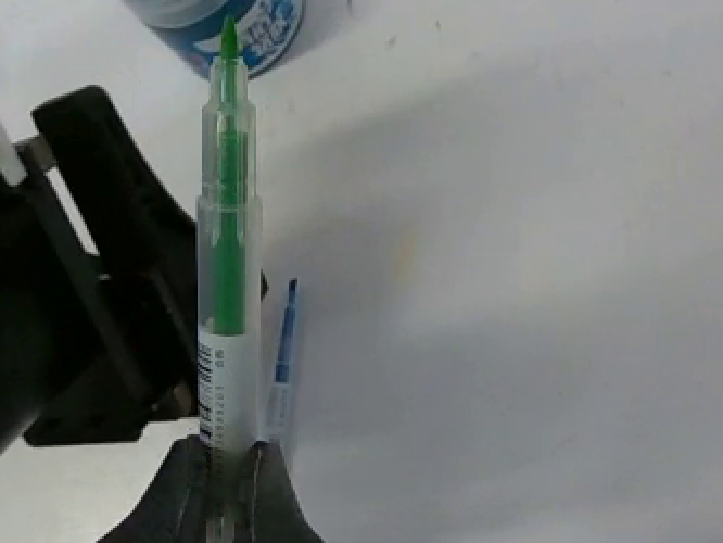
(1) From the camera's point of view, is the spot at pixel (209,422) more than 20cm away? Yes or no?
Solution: no
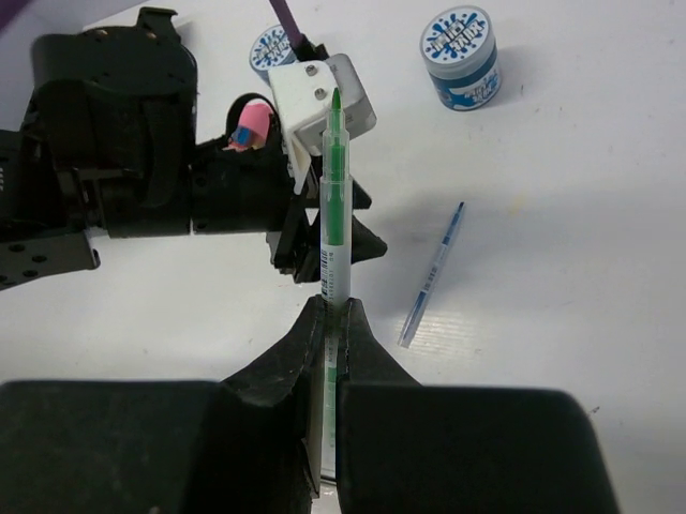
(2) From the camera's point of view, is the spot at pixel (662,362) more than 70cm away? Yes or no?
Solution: no
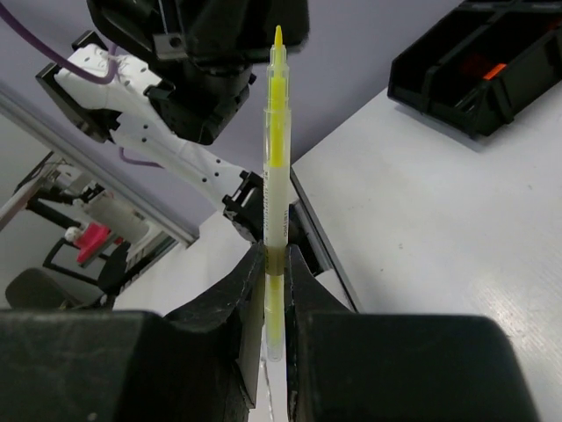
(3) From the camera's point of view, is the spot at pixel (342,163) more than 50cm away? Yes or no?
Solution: yes
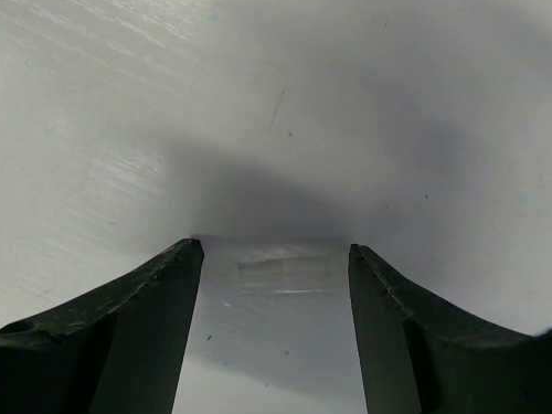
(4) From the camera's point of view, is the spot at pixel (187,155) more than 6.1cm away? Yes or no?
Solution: yes
